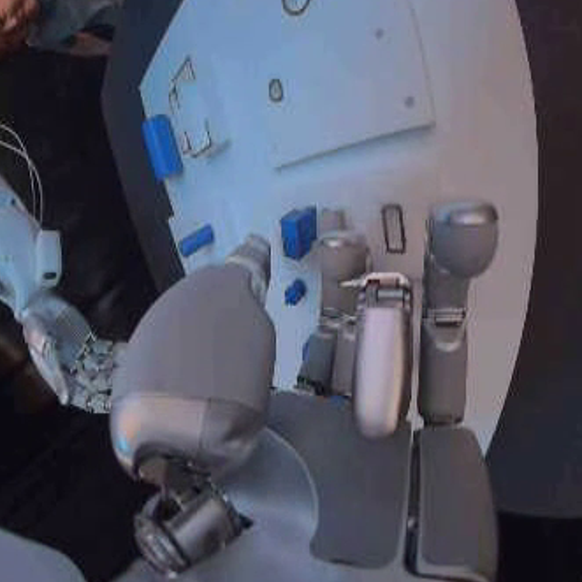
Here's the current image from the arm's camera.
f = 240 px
Which is closest to the camera between the spot at pixel [210, 94] and the board located at [370, 29]? Answer in a sentence.
For the spot at pixel [210, 94] versus the board located at [370, 29], closer to the camera is the board located at [370, 29].
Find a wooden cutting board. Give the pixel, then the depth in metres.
I can't spot any wooden cutting board.
